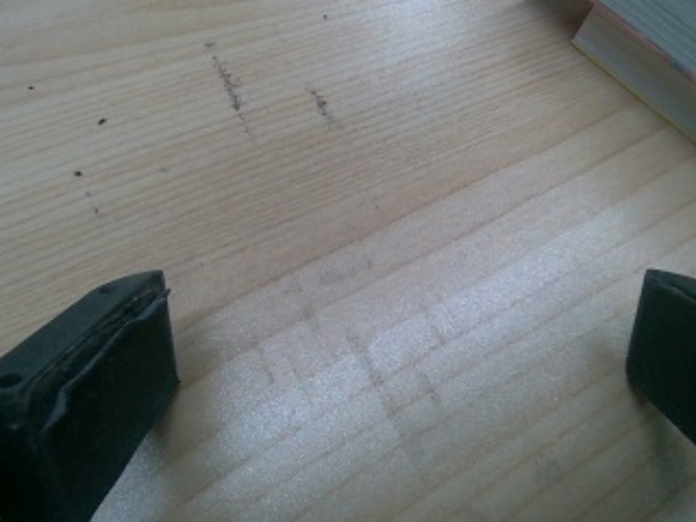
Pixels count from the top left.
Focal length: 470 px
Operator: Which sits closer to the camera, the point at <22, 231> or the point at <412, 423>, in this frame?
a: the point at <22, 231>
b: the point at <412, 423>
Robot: b
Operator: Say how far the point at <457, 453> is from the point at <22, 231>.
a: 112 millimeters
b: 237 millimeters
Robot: a
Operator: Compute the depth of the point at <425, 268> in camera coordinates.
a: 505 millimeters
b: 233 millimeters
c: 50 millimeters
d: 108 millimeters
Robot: d
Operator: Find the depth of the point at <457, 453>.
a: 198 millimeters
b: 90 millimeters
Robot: b
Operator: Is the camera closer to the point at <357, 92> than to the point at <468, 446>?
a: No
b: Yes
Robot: a
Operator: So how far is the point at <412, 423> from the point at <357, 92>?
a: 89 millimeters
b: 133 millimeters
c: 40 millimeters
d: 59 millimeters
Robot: a
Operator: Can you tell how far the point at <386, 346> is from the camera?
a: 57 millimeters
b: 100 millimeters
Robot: b
